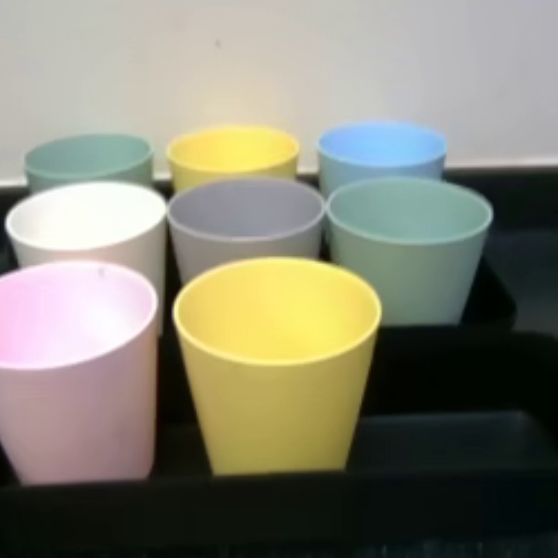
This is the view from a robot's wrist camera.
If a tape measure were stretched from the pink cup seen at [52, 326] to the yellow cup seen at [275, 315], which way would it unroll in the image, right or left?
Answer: right
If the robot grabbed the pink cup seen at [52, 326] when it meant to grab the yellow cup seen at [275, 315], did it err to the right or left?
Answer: left
